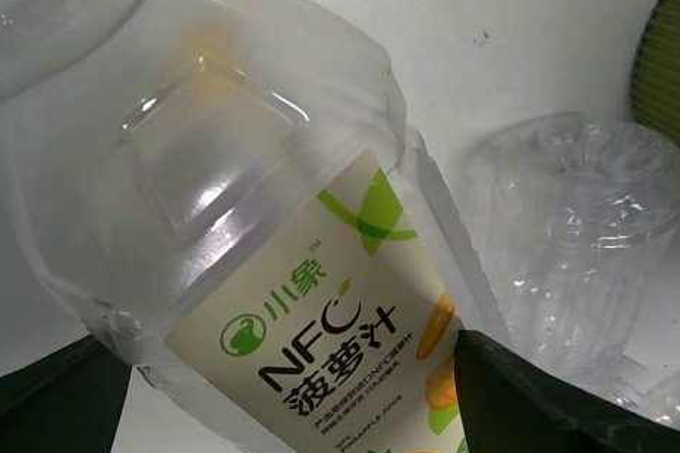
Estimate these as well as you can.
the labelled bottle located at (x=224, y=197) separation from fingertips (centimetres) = 5.0
